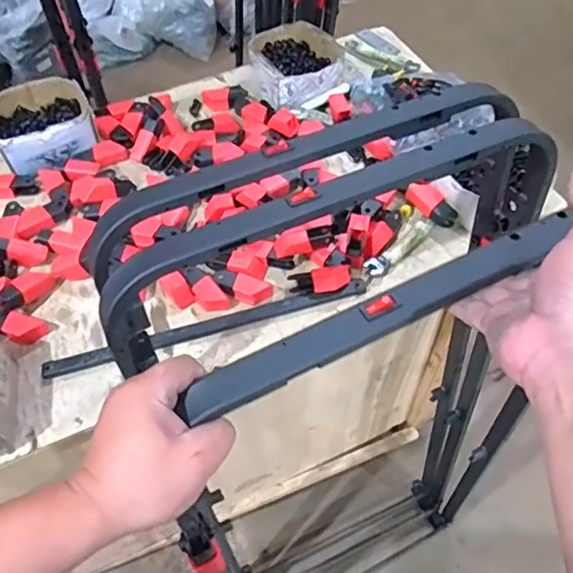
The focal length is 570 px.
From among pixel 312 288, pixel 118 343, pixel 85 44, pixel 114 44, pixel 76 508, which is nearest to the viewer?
pixel 76 508

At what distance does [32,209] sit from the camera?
0.923 m

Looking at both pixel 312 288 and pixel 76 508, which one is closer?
pixel 76 508

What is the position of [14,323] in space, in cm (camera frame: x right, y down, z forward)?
(-38.0, 5.2, 80.3)

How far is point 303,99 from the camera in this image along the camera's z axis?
3.491 ft

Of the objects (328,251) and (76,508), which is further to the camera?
(328,251)

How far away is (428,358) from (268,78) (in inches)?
24.67

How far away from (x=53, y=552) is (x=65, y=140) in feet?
2.606

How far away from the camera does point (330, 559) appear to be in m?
1.342

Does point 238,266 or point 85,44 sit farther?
point 85,44

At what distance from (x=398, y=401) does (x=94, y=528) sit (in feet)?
3.379

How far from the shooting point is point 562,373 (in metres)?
0.328

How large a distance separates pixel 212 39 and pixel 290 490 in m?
2.123

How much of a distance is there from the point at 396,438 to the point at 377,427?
0.081m

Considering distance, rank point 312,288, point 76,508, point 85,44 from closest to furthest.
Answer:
point 76,508 → point 312,288 → point 85,44

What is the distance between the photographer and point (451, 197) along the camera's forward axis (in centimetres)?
88.1

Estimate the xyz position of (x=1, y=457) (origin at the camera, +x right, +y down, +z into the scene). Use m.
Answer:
(-0.355, 0.213, 0.714)

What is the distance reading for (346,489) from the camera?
56.59 inches

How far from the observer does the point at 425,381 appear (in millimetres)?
1247

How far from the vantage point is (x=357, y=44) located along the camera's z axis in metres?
1.218

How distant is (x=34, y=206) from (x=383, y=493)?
1034 millimetres

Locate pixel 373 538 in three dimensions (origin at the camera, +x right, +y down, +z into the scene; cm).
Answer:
(20.5, 59.6, 135.5)

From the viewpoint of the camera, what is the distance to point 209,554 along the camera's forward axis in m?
0.524
